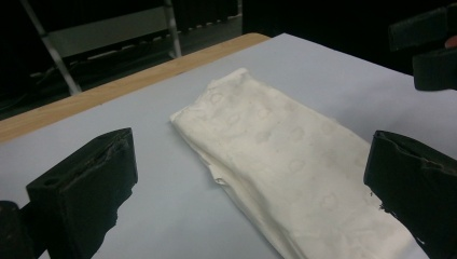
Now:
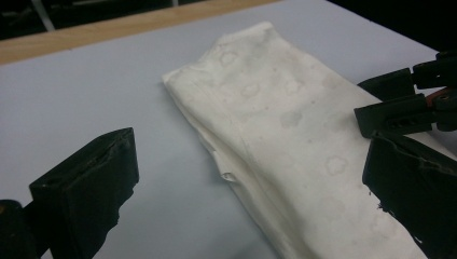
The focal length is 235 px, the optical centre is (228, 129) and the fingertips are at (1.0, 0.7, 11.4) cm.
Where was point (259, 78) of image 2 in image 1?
[239, 110]
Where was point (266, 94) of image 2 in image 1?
[245, 121]
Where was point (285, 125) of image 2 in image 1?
[258, 141]
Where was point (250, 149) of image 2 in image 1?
[233, 160]
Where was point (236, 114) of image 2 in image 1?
[223, 138]
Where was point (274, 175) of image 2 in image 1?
[250, 176]
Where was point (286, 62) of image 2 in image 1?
[257, 96]
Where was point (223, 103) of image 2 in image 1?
[214, 131]
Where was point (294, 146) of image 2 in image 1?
[266, 155]
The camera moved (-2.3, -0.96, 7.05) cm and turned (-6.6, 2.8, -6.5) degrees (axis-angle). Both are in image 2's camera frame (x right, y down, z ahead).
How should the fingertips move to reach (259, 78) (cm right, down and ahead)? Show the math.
Match in image 1: (239, 110)
Lens distortion: small
Without the rotation = (239, 110) rotated by (6.6, -2.8, 6.5) degrees = (231, 83)
Parallax in x = 231 − 259 = -28 px
Pixels from centre = 231 − 228 = 3 px
Depth = (focal length × move right − pixels from centre × move ahead) / parallax = (235 × (-2.3) − 3 × 7.05) / (-28) = (-540.5 − 21.15) / (-28) = -561.65 / (-28) = 20.1 cm
Right of the camera = (x − centre x) × depth / focal length = (259 − 228) × 20.1 / 235 = 2.7 cm
Down from the camera = (y − centre y) × depth / focal length = (78 − 129) × 20.1 / 235 = -4.4 cm
Offset = (right, down, depth) − fingertips = (2.7, -4.4, 20.1) − (1.0, 0.7, 11.4) = (1.7, -5.1, 8.7) cm
Between the fingers? no
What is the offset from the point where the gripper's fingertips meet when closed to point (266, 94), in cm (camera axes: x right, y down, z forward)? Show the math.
Match in image 1: (245, 121)
Lens distortion: small
Without the rotation = (245, 121) rotated by (6.6, -2.8, 6.5) degrees = (236, 95)
Parallax in x = 236 − 266 = -30 px
Pixels from centre = 236 − 228 = 8 px
Depth = (focal length × move right − pixels from centre × move ahead) / parallax = (235 × (-2.3) − 8 × 7.05) / (-30) = (-540.5 − 56.4) / (-30) = -596.9 / (-30) = 19.9 cm
Right of the camera = (x − centre x) × depth / focal length = (266 − 228) × 19.9 / 235 = 3.2 cm
Down from the camera = (y − centre y) × depth / focal length = (94 − 129) × 19.9 / 235 = -3.0 cm
Offset = (right, down, depth) − fingertips = (3.2, -3.0, 19.9) − (1.0, 0.7, 11.4) = (2.2, -3.7, 8.5) cm
Between the fingers? no
